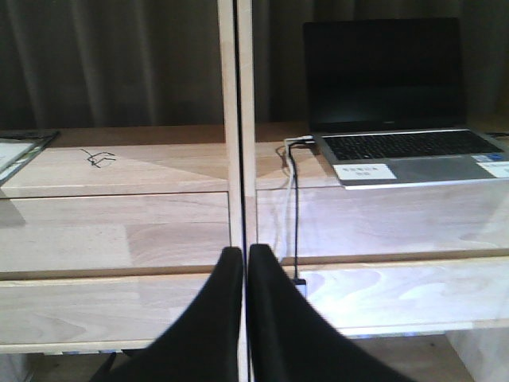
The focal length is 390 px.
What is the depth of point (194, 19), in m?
0.858
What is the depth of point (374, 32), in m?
0.767
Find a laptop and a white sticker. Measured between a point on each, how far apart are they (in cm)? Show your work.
Laptop: pixel (387, 111), depth: about 76.1 cm
White sticker: pixel (347, 171), depth: about 59.6 cm
Gap in the image plane: about 16.9 cm
Depth gap = 76.1 - 59.6 = 16.5 cm
Distance = sqrt(gap in the image plane^2 + depth gap^2) = sqrt(16.9^2 + 16.5^2) = 23.6 cm
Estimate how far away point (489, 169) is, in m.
0.590
